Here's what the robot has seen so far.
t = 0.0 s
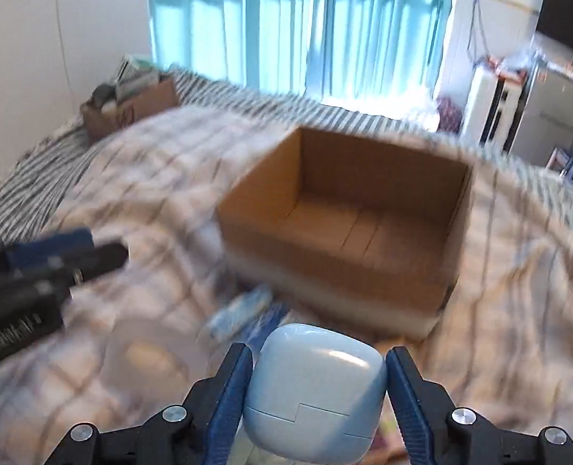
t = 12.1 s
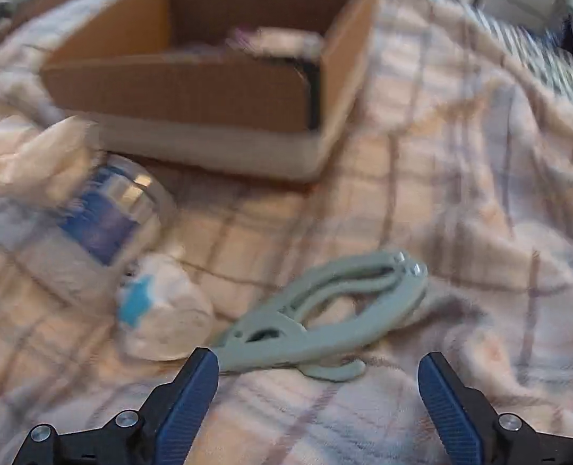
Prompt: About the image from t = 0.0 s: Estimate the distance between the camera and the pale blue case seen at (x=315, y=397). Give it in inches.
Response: Estimated at 3.6 inches.

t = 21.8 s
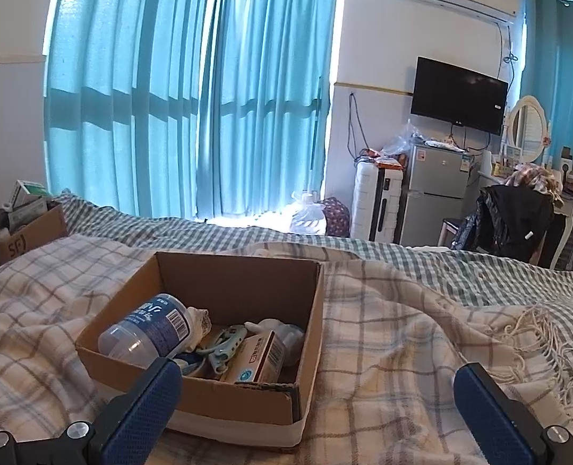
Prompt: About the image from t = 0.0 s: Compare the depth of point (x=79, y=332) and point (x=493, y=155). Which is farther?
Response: Point (x=493, y=155) is the farther one.

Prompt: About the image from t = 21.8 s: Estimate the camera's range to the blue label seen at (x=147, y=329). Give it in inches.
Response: Close to 10.6 inches.

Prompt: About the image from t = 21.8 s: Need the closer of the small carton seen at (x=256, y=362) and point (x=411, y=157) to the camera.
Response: The small carton seen at (x=256, y=362) is closer.

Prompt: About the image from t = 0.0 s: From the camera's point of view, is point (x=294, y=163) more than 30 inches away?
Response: No

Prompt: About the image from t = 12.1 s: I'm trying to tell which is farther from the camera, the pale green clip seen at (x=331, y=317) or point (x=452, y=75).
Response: Point (x=452, y=75) sits farther back.

